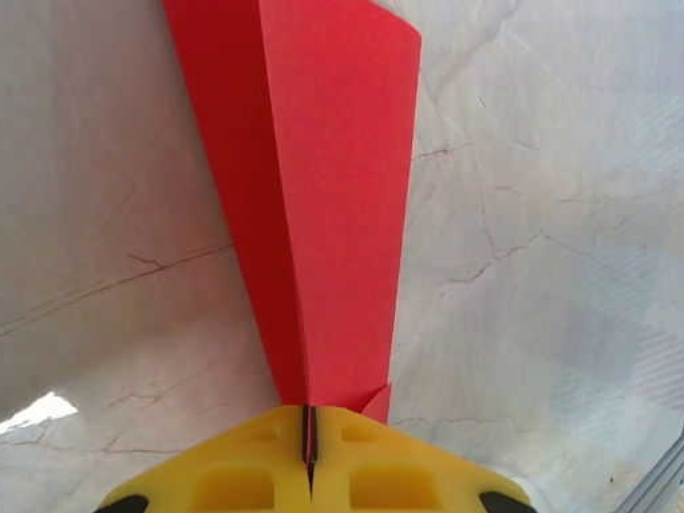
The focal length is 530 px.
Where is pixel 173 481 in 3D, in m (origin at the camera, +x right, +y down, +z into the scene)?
(-0.021, 0.028, 0.065)

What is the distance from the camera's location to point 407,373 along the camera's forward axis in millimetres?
179

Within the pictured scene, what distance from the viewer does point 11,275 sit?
0.086 meters

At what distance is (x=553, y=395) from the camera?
0.920 feet

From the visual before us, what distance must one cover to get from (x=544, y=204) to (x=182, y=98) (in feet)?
0.545

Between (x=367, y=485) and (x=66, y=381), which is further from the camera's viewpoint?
(x=66, y=381)

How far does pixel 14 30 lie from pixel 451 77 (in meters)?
0.117

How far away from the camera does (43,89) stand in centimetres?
8.2

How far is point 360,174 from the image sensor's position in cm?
13.8

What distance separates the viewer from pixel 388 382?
0.173 metres

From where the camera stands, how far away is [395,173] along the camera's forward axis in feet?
0.485

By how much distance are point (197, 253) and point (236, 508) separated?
5.5 centimetres

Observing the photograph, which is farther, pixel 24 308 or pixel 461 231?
pixel 461 231

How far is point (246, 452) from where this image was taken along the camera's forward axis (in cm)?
7.3

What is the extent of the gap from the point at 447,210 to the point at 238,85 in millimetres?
90

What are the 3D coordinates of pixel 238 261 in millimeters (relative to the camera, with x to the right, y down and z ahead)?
(-24, 1, 119)

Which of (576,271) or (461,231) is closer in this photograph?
(461,231)
